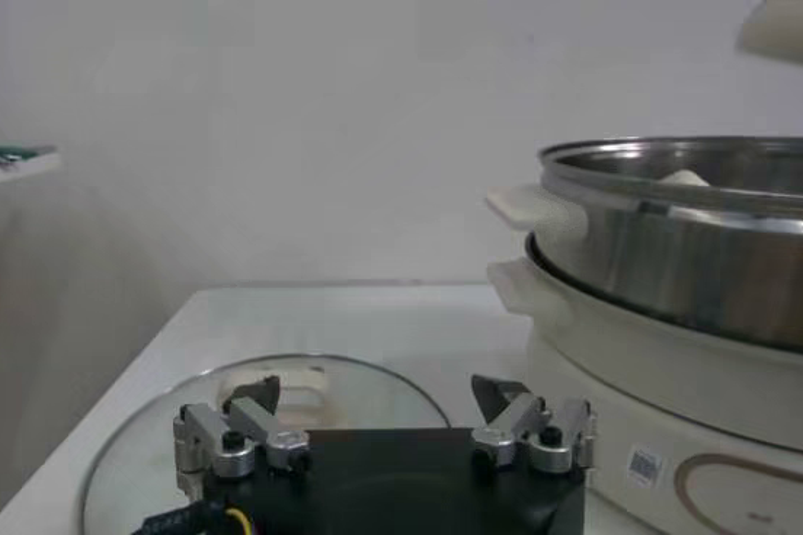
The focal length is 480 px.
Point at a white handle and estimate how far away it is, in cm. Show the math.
Position in the image: (530, 298)
Edge pixels: (509, 312), (544, 281)
Apparent size = √((544 − 509)² + (312 − 281)²) = 47 px
Physical size ≈ 3.2 cm
Depth = focal length × physical size / apparent size = 480 × 3.2 / 47 = 32.7 cm
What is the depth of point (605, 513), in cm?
31.2
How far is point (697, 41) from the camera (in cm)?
57.7
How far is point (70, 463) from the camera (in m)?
0.38
